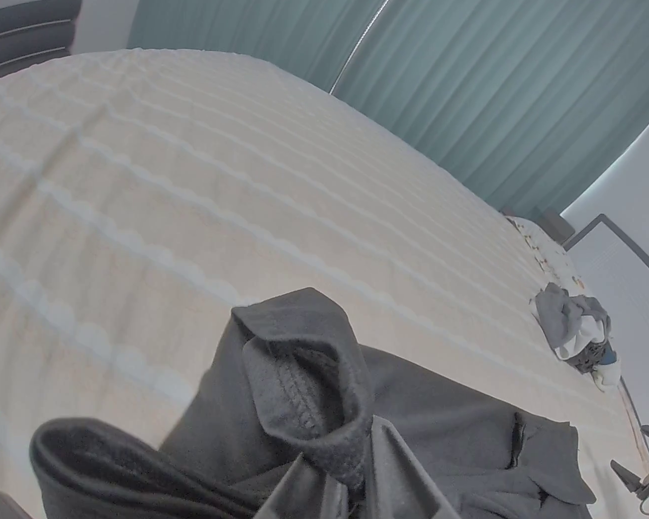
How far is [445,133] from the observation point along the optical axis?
4.480ft

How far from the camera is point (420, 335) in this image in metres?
0.25

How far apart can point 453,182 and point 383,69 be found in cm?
80.0

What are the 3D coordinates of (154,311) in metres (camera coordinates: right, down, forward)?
(-0.110, 0.031, 0.151)

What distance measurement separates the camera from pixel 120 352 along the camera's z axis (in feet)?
0.40

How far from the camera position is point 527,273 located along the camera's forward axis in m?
0.68

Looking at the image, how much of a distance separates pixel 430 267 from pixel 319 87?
1.48m

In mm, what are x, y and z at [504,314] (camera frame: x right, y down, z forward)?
(316, 92, 382)

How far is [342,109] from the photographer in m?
0.96

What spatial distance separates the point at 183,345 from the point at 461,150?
1706mm

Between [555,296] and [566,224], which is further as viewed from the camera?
[566,224]

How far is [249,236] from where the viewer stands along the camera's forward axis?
0.769 feet

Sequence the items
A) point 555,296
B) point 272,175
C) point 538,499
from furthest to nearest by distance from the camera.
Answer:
point 555,296 > point 272,175 > point 538,499

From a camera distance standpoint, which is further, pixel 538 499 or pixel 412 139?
pixel 412 139

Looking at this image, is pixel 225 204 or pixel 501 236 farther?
pixel 501 236

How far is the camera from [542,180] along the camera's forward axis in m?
1.32

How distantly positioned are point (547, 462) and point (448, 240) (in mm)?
411

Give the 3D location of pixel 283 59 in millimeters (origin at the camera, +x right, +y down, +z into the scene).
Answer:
(-266, -1191, 1348)

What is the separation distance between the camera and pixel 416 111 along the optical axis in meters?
1.35

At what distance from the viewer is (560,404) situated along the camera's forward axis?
0.923 ft

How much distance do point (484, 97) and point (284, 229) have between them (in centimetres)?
158.6

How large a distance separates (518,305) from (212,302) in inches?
22.20

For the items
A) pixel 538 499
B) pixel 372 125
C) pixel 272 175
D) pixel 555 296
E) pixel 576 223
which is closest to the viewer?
pixel 538 499
